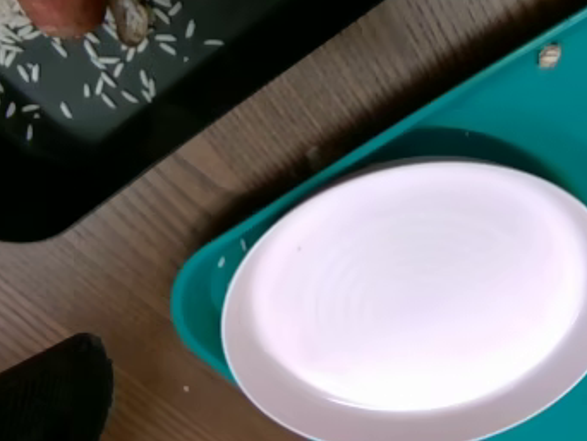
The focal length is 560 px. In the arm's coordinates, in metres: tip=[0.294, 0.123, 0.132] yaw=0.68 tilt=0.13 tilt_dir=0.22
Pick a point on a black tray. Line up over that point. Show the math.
Black tray: at (11, 186)
Going straight down, the gripper lands at: (333, 76)
Error right in the picture ~ -0.121 m
Error up in the picture ~ -0.032 m
Picture right, in the arm's axes = (cos(yaw), sin(yaw)) = (cos(0.68), sin(0.68)) = (0.778, 0.629)
Picture up, in the arm's axes = (-sin(yaw), cos(yaw)) = (-0.629, 0.778)
Move = error right * picture right + error up * picture up = -0.121 * (0.778, 0.629) + (-0.032) * (-0.629, 0.778) = (-0.074, -0.101) m
Target = tip + move = (0.294, 0.123) + (-0.074, -0.101) = (0.220, 0.022) m
Length of the move = sqrt((-0.074)**2 + (-0.101)**2) = 0.125 m
Lined up already (within 0.02 m)? 0.125 >= 0.02, so no
